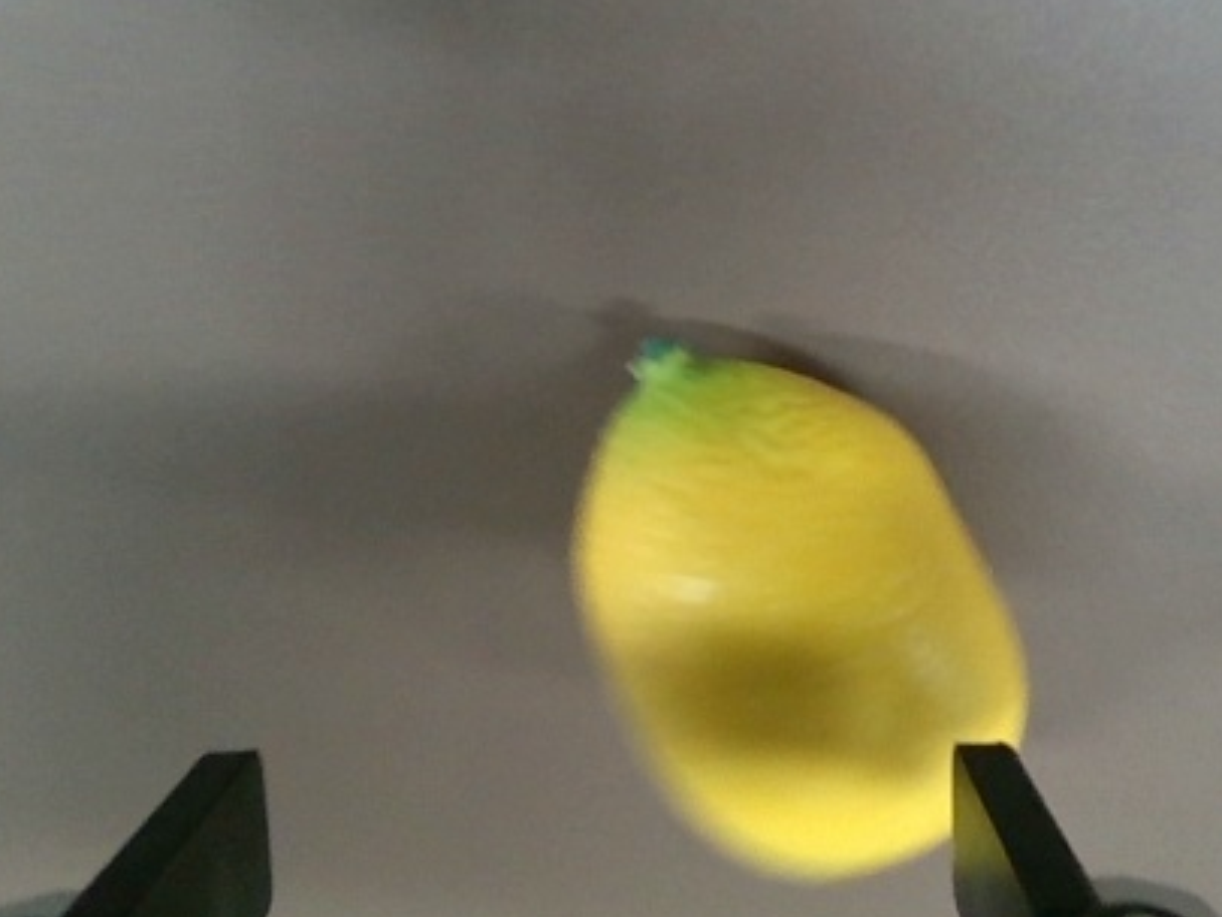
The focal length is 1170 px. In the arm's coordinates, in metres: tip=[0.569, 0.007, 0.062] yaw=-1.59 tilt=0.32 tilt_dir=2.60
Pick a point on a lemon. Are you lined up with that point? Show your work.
Lemon: at (798, 625)
Spot straight below the gripper: (642, 662)
Error right in the picture ≈ 0.024 m
Error up in the picture ≈ 0.009 m
Picture right, in the arm's axes = (cos(yaw), sin(yaw)) = (cos(-1.59), sin(-1.59)) = (-0.019, -1.000)
Picture up, in the arm's axes = (-sin(yaw), cos(yaw)) = (1.000, -0.019)
Move = error right × picture right + error up × picture up = 0.024 × (-0.019, -1.000) + 0.009 × (1.000, -0.019) = (0.009, -0.024) m
Goal = tip + move = (0.569, 0.007) + (0.009, -0.024) = (0.578, -0.017) m
Distance to move = √(0.009² + (-0.024)²) = 0.026 m
Lined up (within 0.02 m)? 0.026 ≥ 0.02, so no
